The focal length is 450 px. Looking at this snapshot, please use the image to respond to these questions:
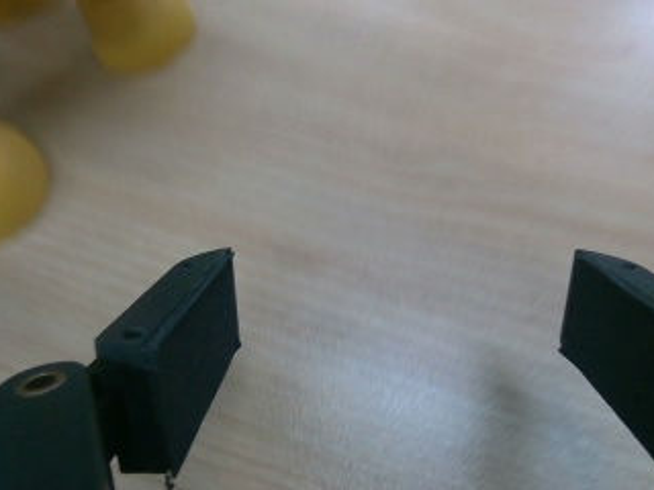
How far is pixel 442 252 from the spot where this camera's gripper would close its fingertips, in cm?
5.0

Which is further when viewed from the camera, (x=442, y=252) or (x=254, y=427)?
(x=442, y=252)

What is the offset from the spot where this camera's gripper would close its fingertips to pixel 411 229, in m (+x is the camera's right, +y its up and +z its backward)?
(0.014, 0.012, -0.049)

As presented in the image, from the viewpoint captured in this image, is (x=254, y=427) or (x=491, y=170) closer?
(x=254, y=427)

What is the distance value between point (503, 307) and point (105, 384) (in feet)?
0.390

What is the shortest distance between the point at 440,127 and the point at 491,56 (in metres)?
0.055

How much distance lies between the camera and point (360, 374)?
13.7 centimetres

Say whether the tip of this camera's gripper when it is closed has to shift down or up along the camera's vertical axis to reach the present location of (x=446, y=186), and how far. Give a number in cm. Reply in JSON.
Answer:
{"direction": "up", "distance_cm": 2.9}

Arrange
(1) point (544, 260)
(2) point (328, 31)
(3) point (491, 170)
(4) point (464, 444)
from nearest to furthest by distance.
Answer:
(4) point (464, 444)
(1) point (544, 260)
(3) point (491, 170)
(2) point (328, 31)

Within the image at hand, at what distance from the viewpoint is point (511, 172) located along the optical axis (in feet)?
0.562

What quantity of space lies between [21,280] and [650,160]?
0.244 metres

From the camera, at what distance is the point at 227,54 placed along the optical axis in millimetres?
218

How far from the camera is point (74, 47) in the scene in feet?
0.757

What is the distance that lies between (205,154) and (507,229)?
0.124 meters

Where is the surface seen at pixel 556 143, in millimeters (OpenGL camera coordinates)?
(96, 42, -178)

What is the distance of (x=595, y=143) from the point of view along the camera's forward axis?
0.582 feet

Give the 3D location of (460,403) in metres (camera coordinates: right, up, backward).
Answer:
(0.040, -0.048, -0.130)

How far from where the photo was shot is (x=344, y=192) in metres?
0.172

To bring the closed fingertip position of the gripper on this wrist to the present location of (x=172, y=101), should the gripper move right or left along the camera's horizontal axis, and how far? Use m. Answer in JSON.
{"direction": "left", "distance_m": 0.087}

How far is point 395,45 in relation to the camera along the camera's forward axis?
0.695 ft

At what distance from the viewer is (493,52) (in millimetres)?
207

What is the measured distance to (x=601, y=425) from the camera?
116mm

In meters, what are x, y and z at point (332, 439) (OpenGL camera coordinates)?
(0.002, -0.056, -0.127)

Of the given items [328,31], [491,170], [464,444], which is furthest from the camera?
[328,31]

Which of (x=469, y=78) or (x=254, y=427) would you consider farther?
(x=469, y=78)

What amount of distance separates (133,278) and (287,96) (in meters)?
0.101

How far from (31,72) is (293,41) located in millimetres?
126
